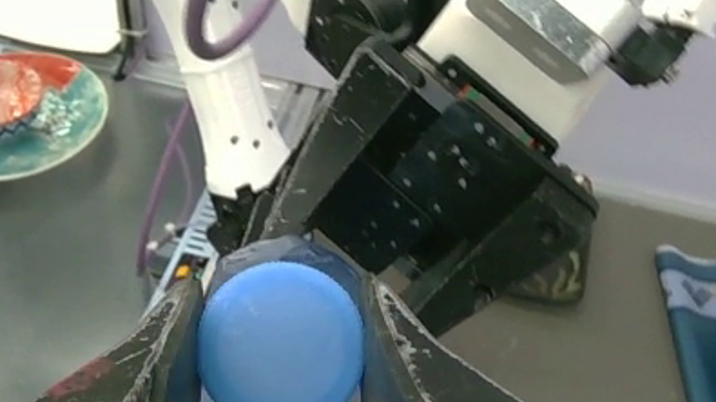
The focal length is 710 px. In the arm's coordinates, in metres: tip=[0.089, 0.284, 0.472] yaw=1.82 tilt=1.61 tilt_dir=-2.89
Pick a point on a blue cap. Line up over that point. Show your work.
Blue cap: at (280, 337)
Spot straight below the gripper: below the image
Error right in the image ≈ -0.003 m
Error up in the image ≈ -0.018 m, after correcting for the viewing angle (in raw pixels, the point is above the landing spot)
Image right, in the arm's axes = (cos(yaw), sin(yaw)) = (cos(1.82), sin(1.82)) = (-0.247, 0.969)
Image up, in the arm's axes = (-sin(yaw), cos(yaw)) = (-0.969, -0.247)
Move = error right * image right + error up * image up = -0.003 * (-0.247, 0.969) + (-0.018) * (-0.969, -0.247) = (0.018, 0.002) m
New position = tip + move = (0.089, 0.284) + (0.018, 0.002) = (0.107, 0.286) m
Length of the move = sqrt(0.018^2 + 0.002^2) = 0.018 m
Lined up already (within 0.02 m)? 0.018 < 0.02, so yes
